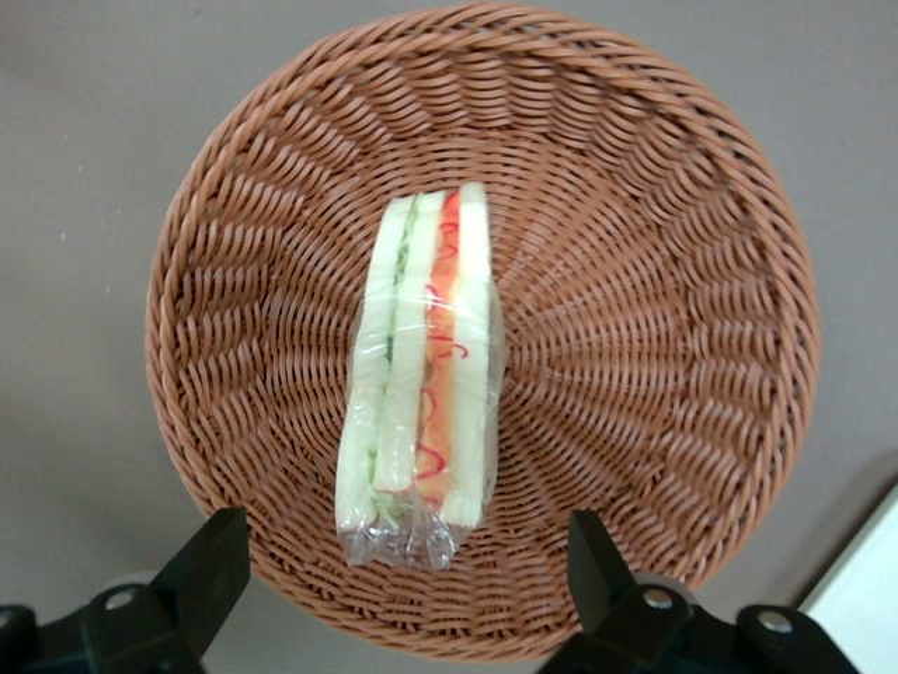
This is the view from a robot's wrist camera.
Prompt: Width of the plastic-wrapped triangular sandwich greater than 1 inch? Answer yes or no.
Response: Yes.

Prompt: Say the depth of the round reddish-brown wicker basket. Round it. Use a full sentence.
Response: Relative to the camera, the round reddish-brown wicker basket sits at a depth of 11 inches.

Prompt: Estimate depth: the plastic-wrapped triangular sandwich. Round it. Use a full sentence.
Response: In camera coordinates, the plastic-wrapped triangular sandwich has a depth of 8 inches.

